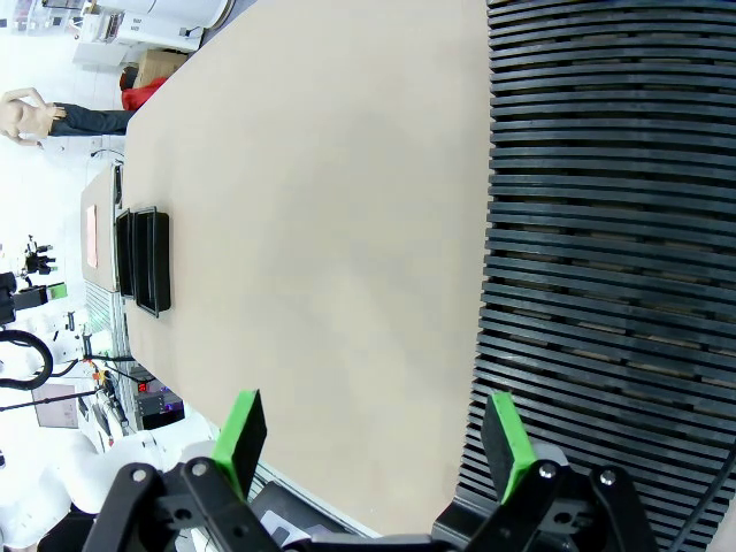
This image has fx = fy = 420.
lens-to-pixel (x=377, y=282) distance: 0.328 metres
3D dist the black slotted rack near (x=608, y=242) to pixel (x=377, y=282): 0.185 metres
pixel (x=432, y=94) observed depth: 0.274 metres
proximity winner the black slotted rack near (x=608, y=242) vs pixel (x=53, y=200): The black slotted rack near (x=608, y=242)
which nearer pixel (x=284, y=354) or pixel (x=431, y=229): Pixel (x=431, y=229)
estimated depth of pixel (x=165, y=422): 2.042 metres
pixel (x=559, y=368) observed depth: 0.205 metres
